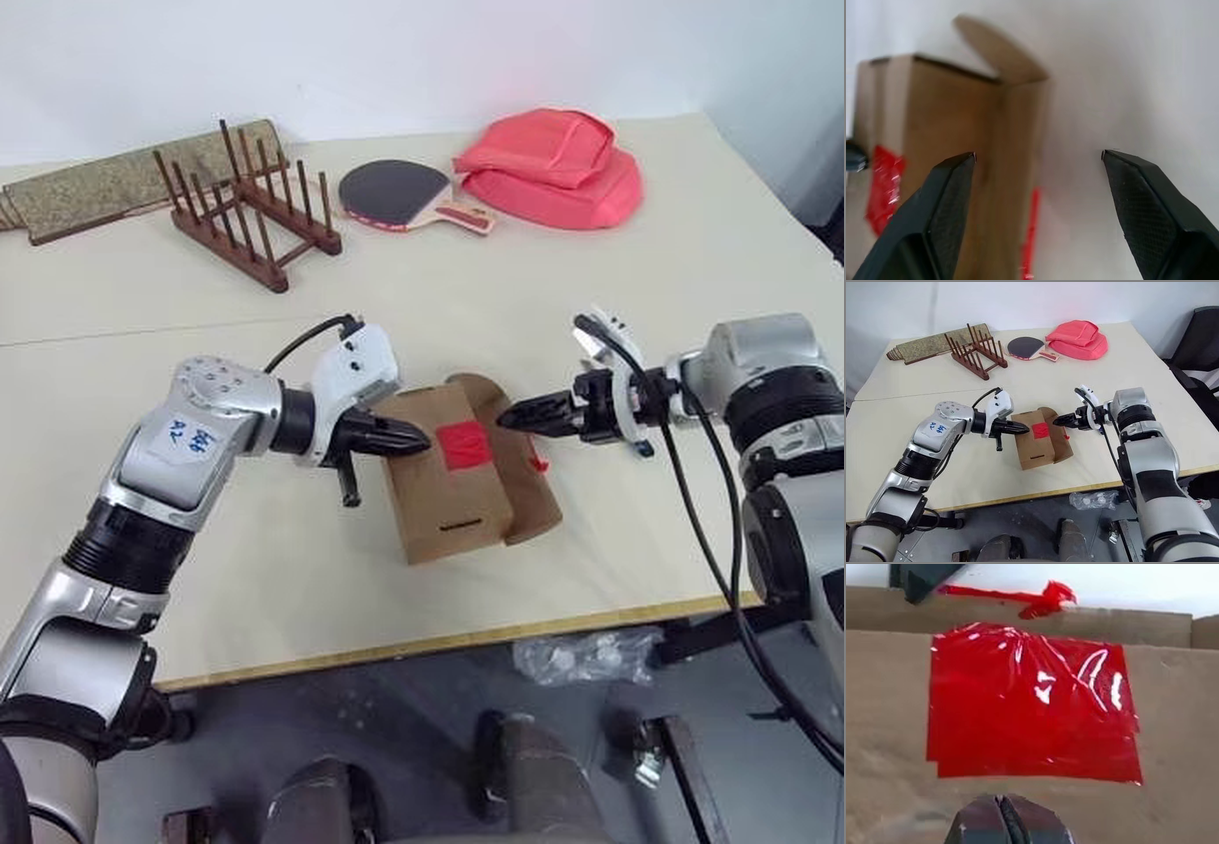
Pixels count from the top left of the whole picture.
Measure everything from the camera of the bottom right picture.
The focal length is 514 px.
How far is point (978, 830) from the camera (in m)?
0.084
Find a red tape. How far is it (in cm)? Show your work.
Position in the image: (1034, 706)
Edges: (929, 699), (1134, 706)
Apparent span = √((1134 − 929)² + (706 − 699)²) = 205 px
Actual span ≈ 4.8 cm
Depth = focal length × actual span ÷ apparent span = 514 × 4.8 ÷ 205 = 12.0 cm
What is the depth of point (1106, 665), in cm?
12.5
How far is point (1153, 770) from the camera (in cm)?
11.1
